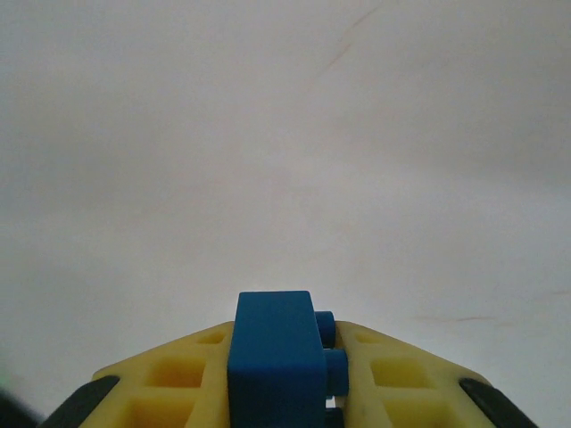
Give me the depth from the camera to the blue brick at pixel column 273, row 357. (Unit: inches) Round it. The depth is 3 in.
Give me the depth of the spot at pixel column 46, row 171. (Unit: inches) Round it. The depth is 12 in.
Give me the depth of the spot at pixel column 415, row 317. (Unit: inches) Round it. The depth is 7 in.
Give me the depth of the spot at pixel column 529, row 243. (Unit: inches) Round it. The depth is 6 in.
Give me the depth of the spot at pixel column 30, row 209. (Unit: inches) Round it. The depth is 12 in.
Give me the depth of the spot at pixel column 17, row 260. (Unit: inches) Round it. The depth is 13 in.
